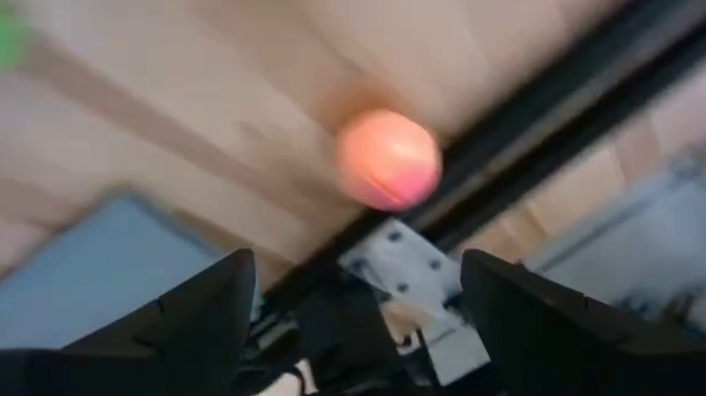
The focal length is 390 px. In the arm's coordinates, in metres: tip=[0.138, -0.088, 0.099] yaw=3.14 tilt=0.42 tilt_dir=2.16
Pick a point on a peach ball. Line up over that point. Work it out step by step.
Peach ball: at (388, 158)
Going straight down, the gripper lands at: (299, 94)
Offset right in the image ~ 0.036 m
Offset up in the image ~ -0.020 m
Image right, in the arm's axes = (cos(yaw), sin(yaw)) = (cos(3.14), sin(3.14)) = (-1.000, 0.002)
Image up, in the arm's axes = (-sin(yaw), cos(yaw)) = (-0.002, -1.000)
Move = offset right * image right + offset up * image up = 0.036 * (-1.000, 0.002) + (-0.020) * (-0.002, -1.000) = (-0.036, 0.020) m
New position = tip + move = (0.138, -0.088) + (-0.036, 0.020) = (0.102, -0.068) m
Length of the move = sqrt((-0.036)**2 + 0.020**2) = 0.041 m
Lined up before moving (within 0.02 m)? 0.041 >= 0.02, so no
